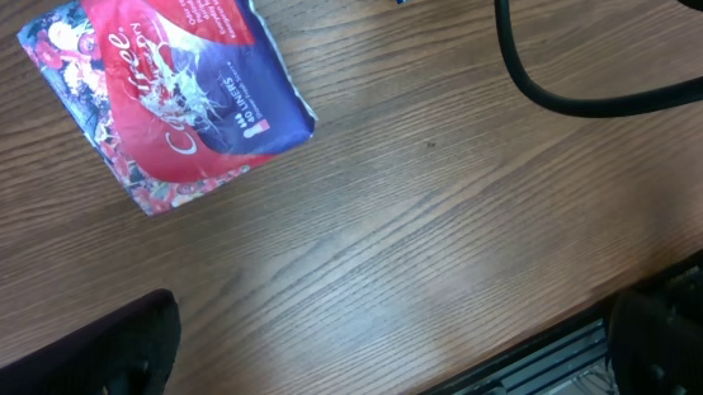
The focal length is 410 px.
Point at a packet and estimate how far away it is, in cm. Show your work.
Pixel: (155, 56)
Opposite edges: (80, 126), (268, 31)
Size in pixels = sqrt((268 - 80)^2 + (126 - 31)^2) = 211 px
Real size ≈ 12.1 cm
Depth = focal length * real size / size in pixels = 410 * 12.1 / 211 = 23.5 cm
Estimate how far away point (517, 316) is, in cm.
42.7
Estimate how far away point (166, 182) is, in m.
0.253
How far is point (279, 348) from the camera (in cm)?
36.5
